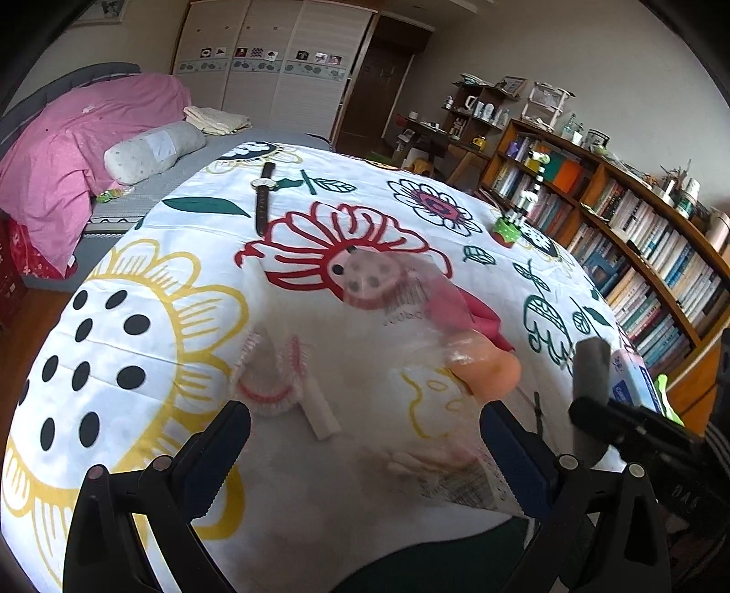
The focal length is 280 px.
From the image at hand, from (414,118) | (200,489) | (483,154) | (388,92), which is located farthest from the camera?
(388,92)

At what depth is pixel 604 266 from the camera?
2.774 ft

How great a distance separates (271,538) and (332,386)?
0.09 meters

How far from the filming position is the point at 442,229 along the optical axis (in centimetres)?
34.3

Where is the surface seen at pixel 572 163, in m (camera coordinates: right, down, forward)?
(1.040, -0.798, 0.971)

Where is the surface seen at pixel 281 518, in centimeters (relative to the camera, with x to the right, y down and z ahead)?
(-4.0, 9.1, 10.2)

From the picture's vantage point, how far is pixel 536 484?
6.1 cm

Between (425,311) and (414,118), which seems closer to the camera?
(425,311)

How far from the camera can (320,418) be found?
141 mm

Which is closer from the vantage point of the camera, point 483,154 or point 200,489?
point 200,489

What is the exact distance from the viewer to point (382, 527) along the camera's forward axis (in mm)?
112

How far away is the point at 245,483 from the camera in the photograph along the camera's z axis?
0.11m

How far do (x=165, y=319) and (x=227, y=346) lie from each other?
50mm

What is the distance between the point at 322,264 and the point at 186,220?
0.472 feet

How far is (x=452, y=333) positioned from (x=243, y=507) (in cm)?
15.7

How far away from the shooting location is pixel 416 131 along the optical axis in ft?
6.59

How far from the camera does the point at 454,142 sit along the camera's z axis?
153.2 centimetres
